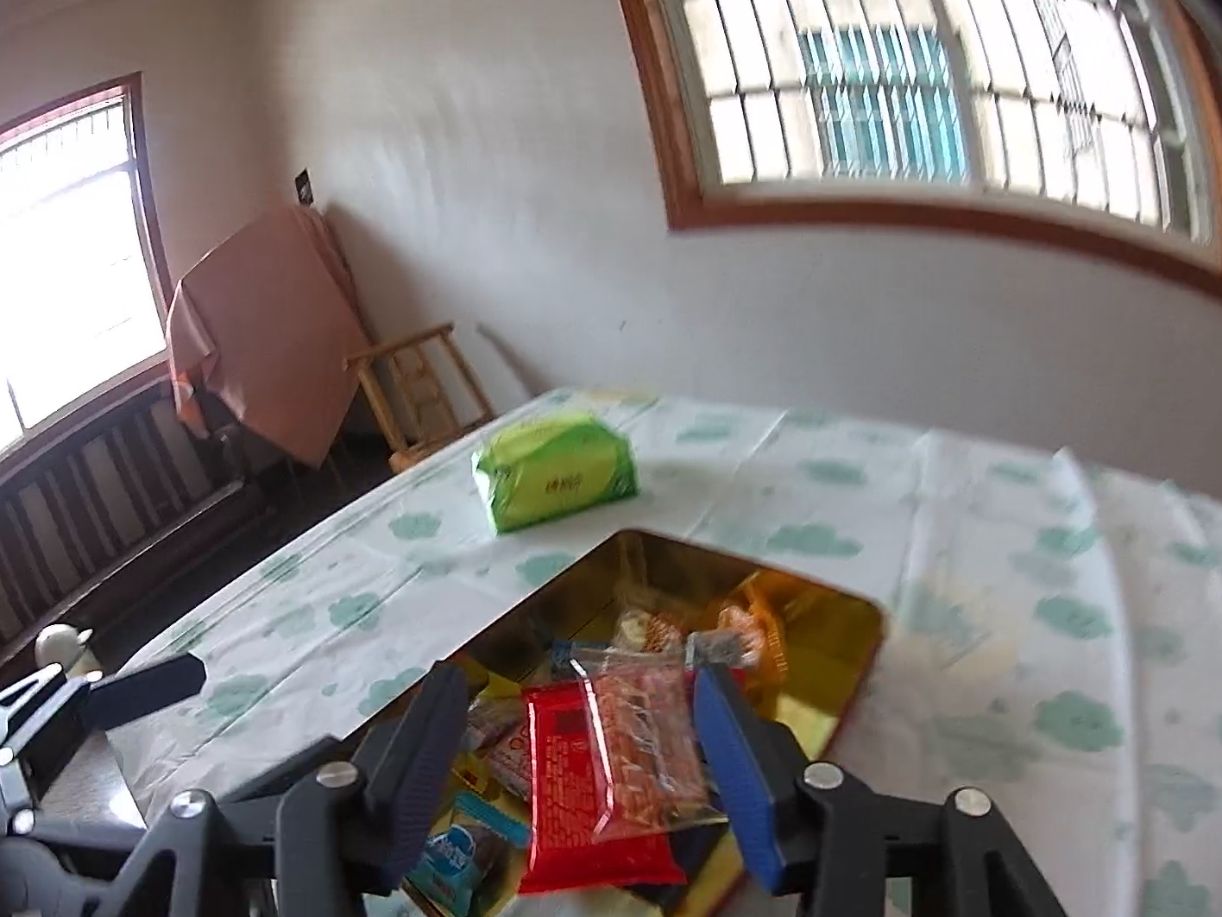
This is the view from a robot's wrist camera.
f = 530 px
Suppose you list the objects from nearest to farthest relative to the camera. Is the green tissue pack located at (557,466) listed earlier than the red wrapper located at (567,860)? Answer: no
If you cropped rows off the bottom of the photo one at a time, which of the red wrapper located at (567,860) or the green tissue pack located at (557,466) would disappear first? Answer: the red wrapper
